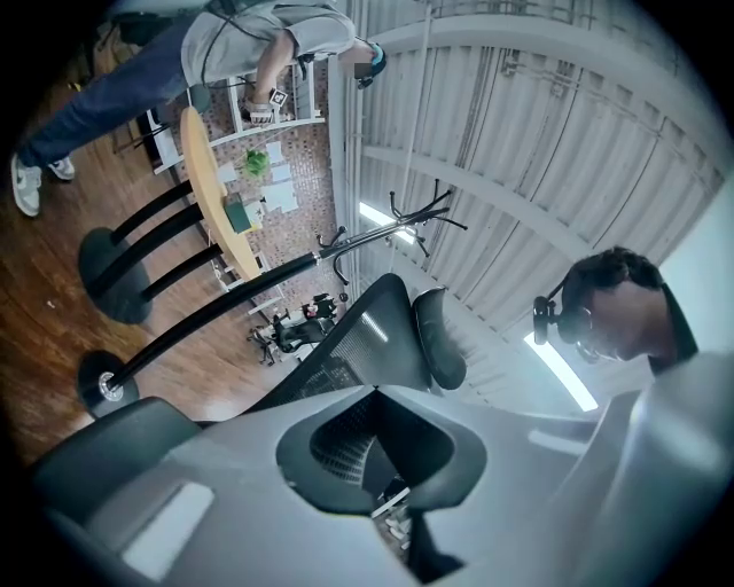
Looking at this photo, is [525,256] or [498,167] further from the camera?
[525,256]

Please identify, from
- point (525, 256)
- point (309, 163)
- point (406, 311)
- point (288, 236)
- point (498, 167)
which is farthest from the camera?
point (288, 236)

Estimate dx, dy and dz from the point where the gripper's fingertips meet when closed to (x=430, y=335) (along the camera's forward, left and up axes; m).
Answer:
(0.337, -0.150, -0.048)

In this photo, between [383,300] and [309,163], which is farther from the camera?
[309,163]

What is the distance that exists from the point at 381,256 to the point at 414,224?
258.7 cm

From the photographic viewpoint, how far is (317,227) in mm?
3103

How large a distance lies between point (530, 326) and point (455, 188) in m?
1.94

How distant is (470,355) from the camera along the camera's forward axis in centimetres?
284.5

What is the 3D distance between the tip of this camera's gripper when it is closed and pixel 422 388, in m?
0.42

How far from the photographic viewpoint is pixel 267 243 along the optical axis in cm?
270.2

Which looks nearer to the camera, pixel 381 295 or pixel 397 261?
pixel 381 295

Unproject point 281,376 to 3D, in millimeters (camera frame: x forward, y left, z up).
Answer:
(2636, 1551, -1360)

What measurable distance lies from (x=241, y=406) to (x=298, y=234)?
279.1cm

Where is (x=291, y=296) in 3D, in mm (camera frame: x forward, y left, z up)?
(3719, 1810, 31)

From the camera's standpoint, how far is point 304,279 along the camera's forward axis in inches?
144.14

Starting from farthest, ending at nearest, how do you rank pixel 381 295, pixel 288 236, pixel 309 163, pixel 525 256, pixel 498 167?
1. pixel 288 236
2. pixel 309 163
3. pixel 525 256
4. pixel 498 167
5. pixel 381 295

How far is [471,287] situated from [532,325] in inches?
37.56

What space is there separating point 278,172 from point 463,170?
2.52 metres

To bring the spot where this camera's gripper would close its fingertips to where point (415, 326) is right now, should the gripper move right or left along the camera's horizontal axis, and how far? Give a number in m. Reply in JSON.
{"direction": "right", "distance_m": 0.104}

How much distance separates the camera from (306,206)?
2729 mm

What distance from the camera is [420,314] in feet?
1.39

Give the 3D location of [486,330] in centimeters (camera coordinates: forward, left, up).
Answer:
(228.2, -170.8, -49.2)

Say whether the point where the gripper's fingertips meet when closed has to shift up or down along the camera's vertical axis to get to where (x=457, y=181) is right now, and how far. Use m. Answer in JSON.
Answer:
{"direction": "up", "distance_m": 1.263}

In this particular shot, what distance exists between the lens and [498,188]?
4.166 ft

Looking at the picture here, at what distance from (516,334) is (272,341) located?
139.58 inches

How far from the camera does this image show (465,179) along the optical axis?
1426mm

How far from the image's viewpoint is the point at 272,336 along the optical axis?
7.936ft
